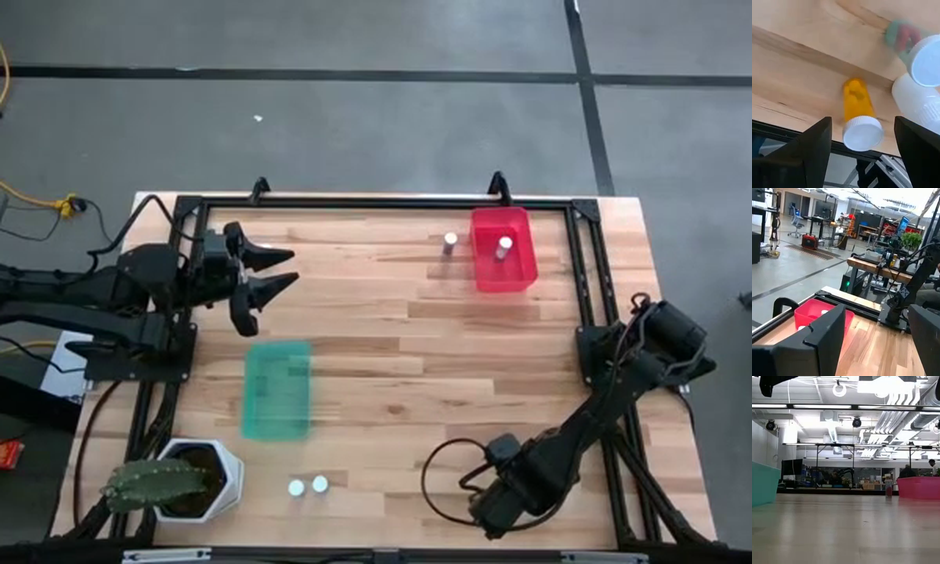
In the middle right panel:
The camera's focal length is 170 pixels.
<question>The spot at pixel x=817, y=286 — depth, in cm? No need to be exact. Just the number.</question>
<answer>307</answer>
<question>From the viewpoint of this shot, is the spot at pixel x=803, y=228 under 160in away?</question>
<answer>Nope</answer>
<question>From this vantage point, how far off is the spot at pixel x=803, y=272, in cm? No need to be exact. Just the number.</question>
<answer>357</answer>
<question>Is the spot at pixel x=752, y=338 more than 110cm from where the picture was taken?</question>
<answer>Nope</answer>
